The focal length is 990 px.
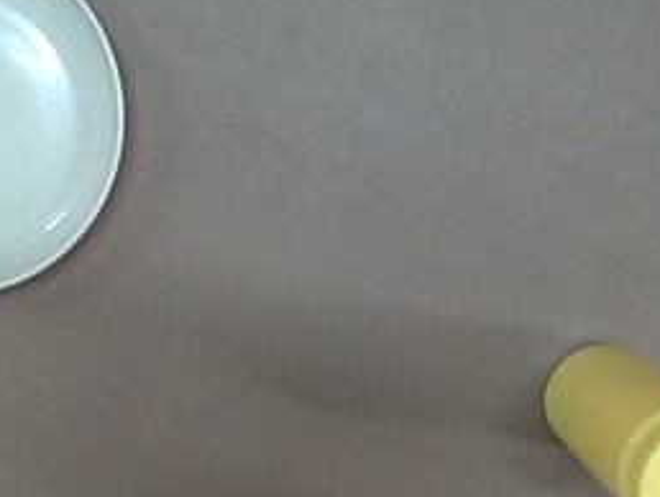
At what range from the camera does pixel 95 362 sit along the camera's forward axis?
22.52 inches

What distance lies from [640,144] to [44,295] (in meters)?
0.35

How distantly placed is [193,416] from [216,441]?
0.02 metres

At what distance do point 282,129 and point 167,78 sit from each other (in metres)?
0.07

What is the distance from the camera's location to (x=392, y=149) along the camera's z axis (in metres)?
0.57

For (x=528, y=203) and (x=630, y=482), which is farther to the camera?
(x=528, y=203)

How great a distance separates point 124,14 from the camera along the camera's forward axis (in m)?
0.56

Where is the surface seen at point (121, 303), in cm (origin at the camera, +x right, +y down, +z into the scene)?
(-12.2, 3.2, 56.9)

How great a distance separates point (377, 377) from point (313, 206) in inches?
4.19

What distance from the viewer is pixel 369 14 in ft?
1.84

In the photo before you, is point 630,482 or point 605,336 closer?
point 630,482

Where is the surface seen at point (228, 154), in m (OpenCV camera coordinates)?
(-0.058, -0.052, 0.563)

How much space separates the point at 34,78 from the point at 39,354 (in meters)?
0.16

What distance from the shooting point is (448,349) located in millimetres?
578

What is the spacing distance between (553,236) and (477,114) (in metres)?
0.08

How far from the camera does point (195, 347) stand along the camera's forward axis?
0.57 metres

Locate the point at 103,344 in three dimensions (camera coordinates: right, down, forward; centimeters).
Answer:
(-13.4, 5.7, 57.1)

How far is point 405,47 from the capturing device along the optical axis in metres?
0.56

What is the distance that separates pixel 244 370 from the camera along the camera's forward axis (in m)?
0.57

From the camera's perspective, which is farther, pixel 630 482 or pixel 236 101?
pixel 236 101

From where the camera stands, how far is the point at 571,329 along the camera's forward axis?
0.58 metres
